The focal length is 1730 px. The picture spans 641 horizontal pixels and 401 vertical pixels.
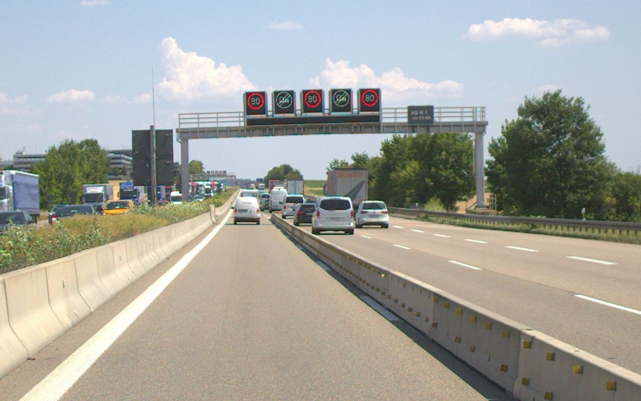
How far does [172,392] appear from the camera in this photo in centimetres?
1406

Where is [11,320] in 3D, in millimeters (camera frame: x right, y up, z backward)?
(-2914, -1119, -16283)

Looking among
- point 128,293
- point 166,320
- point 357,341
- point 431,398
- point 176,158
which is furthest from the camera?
point 176,158

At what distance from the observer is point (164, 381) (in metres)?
15.0

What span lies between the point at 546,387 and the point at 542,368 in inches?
6.4

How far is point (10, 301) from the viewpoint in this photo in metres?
16.2

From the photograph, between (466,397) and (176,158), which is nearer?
(466,397)

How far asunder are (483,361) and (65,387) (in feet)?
13.4

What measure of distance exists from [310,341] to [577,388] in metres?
7.83

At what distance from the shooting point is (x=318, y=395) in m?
14.0

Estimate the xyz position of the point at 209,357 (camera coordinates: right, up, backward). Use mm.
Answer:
(-1111, -1559, -17339)

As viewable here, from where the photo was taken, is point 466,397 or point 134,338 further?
point 134,338

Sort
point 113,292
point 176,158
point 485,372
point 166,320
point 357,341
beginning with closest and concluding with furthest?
point 485,372, point 357,341, point 166,320, point 113,292, point 176,158

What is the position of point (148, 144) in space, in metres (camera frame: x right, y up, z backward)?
(-7.61, 2.46, -76.67)

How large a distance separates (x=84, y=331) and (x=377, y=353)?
4.23 meters

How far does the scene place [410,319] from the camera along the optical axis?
23.1 m

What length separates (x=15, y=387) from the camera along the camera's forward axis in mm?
14337

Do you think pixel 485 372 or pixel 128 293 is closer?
pixel 485 372

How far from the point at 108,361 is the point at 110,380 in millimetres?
1760

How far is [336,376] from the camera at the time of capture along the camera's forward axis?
51.0 ft

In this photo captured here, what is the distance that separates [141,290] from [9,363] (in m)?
14.7

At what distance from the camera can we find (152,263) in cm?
3604

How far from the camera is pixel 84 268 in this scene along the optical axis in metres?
23.0
